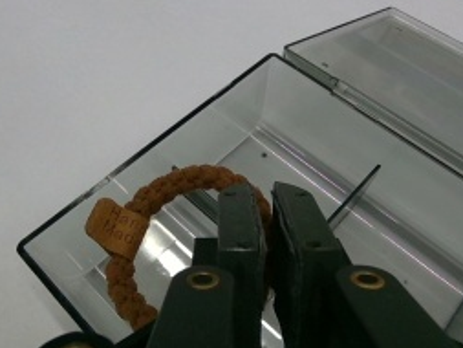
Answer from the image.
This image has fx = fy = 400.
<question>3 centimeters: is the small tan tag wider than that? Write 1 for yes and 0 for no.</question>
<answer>0</answer>
